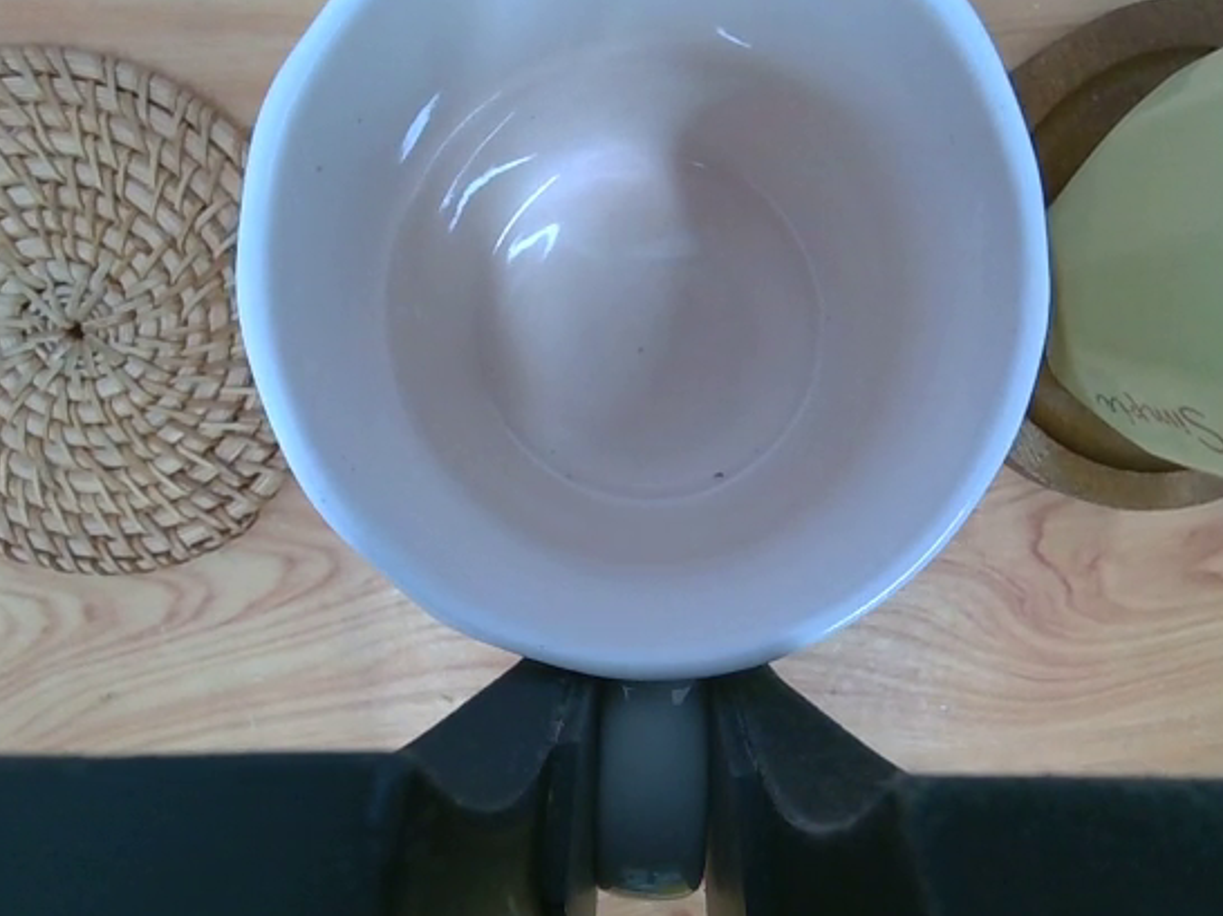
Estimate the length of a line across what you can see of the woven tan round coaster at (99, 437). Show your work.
Real size ≈ 10.6 cm
Edges: (106, 59), (106, 572)
Size in pixels = 572 - 59 = 513 px
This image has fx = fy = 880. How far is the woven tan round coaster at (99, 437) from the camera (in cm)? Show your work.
Depth = focal length · real size / size in pixels = 880 · 10.6 / 513 = 18.2 cm
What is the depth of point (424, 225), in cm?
11.9
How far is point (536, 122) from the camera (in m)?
0.12
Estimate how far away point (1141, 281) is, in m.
0.14
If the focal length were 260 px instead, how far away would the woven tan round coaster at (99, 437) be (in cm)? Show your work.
Depth = focal length · real size / size in pixels = 260 · 10.6 / 513 = 5.4 cm
